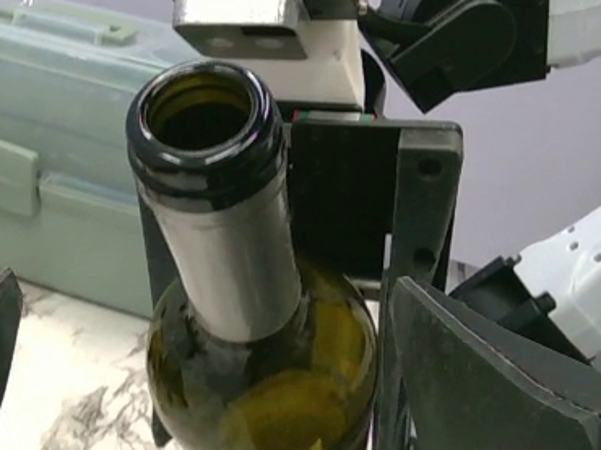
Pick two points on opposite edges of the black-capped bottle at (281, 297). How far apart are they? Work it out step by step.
True size ≈ 6.3 cm
Edges: (156, 308), (355, 291)
Apparent size = √((355 − 156)² + (308 − 291)²) = 200 px
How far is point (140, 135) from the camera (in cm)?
11.0
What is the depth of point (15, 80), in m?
0.494
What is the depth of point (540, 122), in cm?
64.7
